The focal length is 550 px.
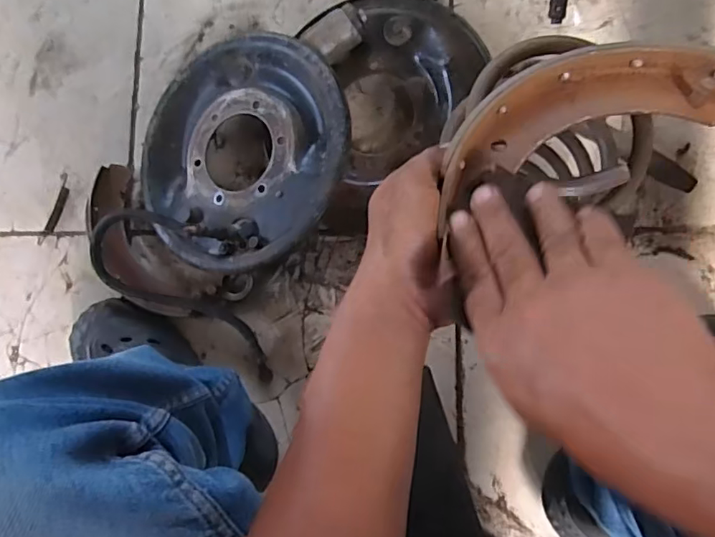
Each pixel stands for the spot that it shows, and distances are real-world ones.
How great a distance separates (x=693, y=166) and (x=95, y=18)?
75.8 cm

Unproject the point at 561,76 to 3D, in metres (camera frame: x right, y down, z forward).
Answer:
(0.124, -0.117, 0.340)

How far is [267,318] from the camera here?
0.67 meters

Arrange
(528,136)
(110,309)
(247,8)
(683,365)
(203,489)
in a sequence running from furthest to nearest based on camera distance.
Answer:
(247,8)
(110,309)
(528,136)
(203,489)
(683,365)

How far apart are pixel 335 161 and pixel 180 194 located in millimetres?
213

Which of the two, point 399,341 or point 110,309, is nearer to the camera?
point 399,341

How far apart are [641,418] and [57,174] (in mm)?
706

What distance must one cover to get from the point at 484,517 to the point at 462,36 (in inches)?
21.09

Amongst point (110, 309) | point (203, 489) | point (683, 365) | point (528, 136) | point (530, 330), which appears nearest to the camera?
point (683, 365)

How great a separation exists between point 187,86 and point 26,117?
228 millimetres

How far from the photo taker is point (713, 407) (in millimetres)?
198

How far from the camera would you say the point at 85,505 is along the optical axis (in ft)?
0.73

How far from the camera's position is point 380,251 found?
0.30 m

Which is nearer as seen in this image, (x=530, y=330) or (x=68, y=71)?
(x=530, y=330)

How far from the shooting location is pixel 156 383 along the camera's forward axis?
0.43 meters

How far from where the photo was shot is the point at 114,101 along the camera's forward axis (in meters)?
0.70

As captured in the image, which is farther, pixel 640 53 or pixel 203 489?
pixel 640 53

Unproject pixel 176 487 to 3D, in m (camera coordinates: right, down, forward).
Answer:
(-0.089, 0.107, 0.269)

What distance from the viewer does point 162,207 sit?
0.65m

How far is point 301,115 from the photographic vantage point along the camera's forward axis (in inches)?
23.96

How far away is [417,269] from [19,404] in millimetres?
207

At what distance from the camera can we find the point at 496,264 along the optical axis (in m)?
0.28

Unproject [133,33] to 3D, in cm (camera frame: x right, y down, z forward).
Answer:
(-29.1, -30.5, 70.9)
